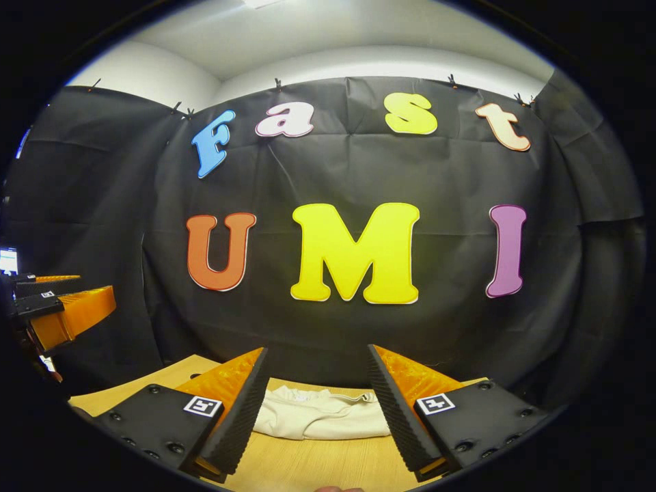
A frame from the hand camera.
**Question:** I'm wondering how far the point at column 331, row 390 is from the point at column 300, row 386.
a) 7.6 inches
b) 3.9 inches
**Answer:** b

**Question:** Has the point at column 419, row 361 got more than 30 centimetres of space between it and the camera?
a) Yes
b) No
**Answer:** a

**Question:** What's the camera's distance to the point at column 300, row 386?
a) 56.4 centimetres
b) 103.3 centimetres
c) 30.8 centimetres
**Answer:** a

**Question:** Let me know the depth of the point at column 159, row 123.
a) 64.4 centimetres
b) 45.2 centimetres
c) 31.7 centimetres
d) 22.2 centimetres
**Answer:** a

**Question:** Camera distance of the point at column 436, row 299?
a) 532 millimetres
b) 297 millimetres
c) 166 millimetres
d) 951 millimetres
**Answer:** a

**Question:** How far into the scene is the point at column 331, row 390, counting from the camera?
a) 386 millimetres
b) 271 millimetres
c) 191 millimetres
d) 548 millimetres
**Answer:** d

